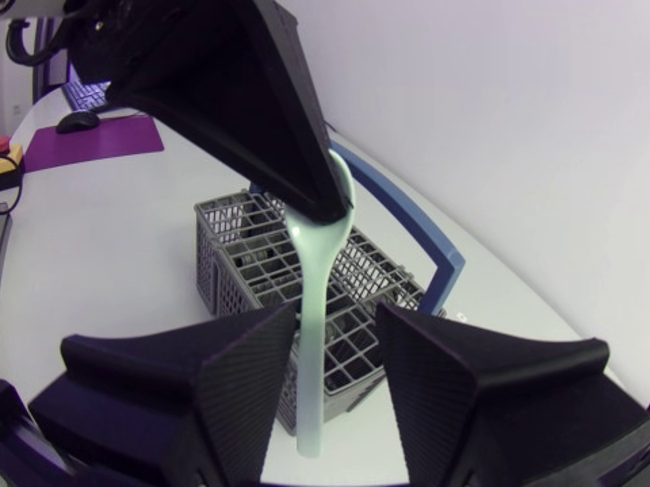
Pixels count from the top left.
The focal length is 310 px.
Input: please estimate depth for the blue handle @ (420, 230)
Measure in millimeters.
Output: About 175 millimeters
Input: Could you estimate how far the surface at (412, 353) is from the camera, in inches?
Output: About 3 inches
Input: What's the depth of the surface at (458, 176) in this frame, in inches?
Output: About 27 inches
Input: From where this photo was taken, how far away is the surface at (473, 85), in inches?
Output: About 23 inches
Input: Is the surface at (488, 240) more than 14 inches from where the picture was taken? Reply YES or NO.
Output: YES
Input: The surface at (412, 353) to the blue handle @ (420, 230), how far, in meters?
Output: About 0.11 meters
